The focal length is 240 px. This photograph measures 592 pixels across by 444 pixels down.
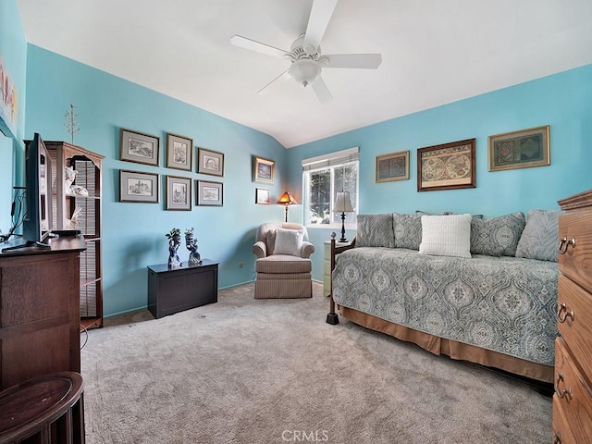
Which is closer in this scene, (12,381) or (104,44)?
(12,381)

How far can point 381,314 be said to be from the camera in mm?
2096

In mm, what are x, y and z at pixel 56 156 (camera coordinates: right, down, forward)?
(-1919, -523, 1944)

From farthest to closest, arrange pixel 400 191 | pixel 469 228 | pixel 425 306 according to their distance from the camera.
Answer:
pixel 400 191, pixel 469 228, pixel 425 306

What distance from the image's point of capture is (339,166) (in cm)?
384

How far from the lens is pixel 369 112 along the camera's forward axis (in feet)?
10.3

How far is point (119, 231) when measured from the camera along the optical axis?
104 inches

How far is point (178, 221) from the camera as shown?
10.3 ft

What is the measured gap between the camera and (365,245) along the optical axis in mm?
2842

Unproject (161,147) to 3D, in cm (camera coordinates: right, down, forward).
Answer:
(-164, -91, 296)

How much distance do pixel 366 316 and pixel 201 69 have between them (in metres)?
2.96

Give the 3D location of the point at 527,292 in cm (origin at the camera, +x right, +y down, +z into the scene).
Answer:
(140, 43, 147)

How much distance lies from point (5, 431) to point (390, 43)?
9.84ft

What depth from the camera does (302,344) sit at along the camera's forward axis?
2.01 m

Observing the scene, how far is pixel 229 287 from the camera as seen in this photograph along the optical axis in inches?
143

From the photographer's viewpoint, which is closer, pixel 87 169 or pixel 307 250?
pixel 87 169

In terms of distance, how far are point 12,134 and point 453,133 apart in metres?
3.80

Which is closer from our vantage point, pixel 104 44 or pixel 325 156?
pixel 104 44

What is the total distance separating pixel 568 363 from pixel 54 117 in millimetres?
3657

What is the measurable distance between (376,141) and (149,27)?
2733mm

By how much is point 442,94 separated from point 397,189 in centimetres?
113

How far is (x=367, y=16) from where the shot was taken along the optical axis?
180 centimetres

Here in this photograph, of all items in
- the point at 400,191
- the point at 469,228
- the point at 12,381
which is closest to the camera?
the point at 12,381
